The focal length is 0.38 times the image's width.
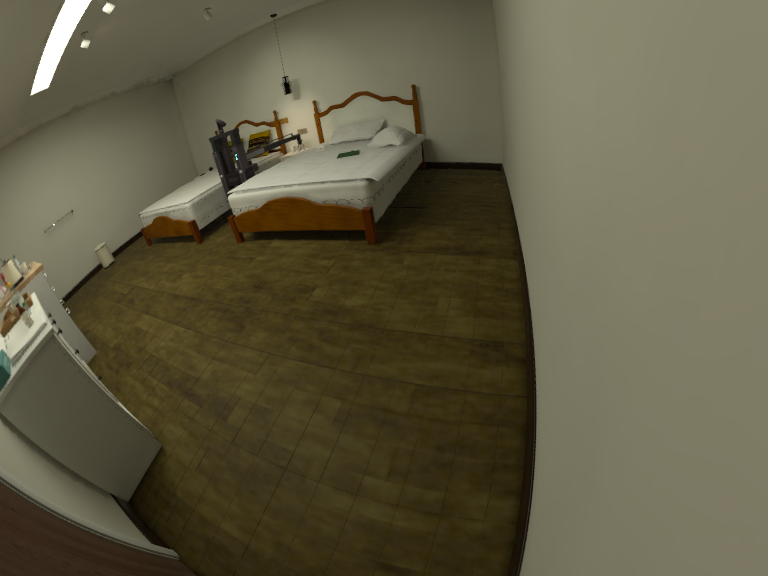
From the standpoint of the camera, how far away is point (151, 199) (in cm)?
403.6

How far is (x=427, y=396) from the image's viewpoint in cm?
116.1

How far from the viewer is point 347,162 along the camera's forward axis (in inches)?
97.35

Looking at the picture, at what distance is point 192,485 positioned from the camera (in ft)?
2.84

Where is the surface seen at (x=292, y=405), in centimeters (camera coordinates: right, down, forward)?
(-41.1, 52.8, 119.7)

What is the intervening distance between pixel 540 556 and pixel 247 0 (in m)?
4.60

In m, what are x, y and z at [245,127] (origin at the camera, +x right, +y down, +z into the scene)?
(-2.332, -2.703, 4.022)

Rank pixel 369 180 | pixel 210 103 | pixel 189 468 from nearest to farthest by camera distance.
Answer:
pixel 189 468, pixel 369 180, pixel 210 103

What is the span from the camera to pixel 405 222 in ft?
8.14

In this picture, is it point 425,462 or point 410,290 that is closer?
point 425,462

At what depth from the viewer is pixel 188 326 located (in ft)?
5.71

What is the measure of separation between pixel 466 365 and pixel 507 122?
255.7cm

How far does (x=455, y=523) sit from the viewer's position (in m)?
0.73

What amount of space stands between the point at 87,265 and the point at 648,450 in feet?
19.17

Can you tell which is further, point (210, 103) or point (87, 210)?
point (210, 103)

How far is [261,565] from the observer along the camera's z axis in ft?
2.06

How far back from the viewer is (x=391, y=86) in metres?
3.18

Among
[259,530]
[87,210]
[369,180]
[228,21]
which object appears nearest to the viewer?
[259,530]

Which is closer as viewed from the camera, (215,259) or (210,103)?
(215,259)

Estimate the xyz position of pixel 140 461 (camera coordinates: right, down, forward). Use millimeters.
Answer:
(-1162, 828, 869)

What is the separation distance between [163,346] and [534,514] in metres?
2.23

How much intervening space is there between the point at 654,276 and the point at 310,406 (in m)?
1.26

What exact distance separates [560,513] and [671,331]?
495 mm
